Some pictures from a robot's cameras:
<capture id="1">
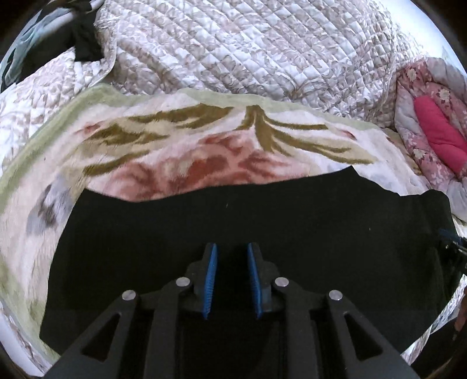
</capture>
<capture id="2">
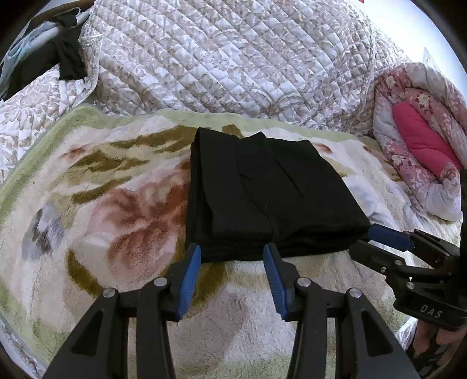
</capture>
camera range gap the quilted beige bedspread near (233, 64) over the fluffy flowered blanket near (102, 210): 164 mm
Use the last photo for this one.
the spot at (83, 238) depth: 143 mm
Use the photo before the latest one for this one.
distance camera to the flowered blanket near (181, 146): 235 mm
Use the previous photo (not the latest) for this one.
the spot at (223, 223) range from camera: 142 mm
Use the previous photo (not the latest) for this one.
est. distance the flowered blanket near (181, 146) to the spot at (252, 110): 153 mm
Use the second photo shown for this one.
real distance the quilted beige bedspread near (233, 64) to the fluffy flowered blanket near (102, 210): 407 mm
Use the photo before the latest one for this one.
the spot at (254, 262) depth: 98 mm
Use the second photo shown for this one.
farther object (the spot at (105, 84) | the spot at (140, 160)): the spot at (105, 84)
